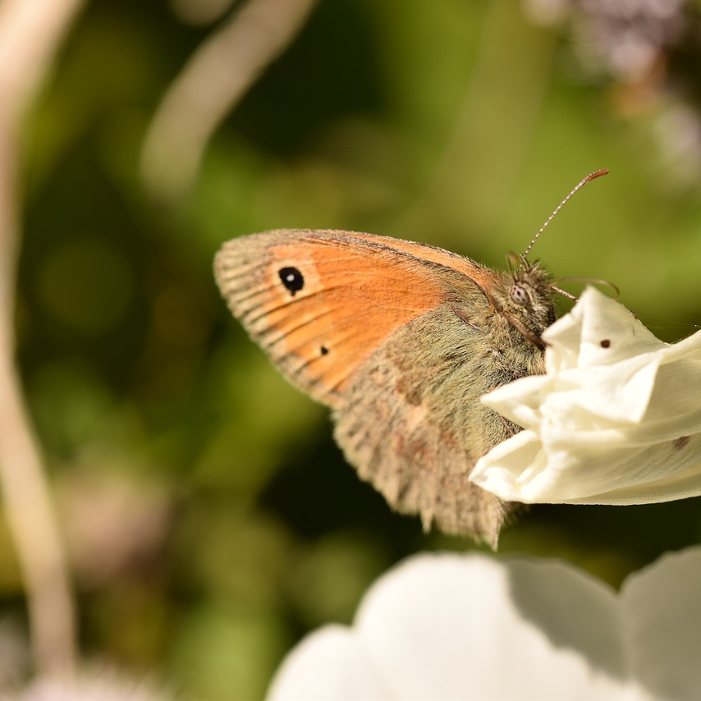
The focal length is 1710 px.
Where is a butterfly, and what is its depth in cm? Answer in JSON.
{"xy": [397, 353], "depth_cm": 11.1}
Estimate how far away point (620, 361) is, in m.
0.088
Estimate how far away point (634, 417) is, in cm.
8.6
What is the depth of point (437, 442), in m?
0.109
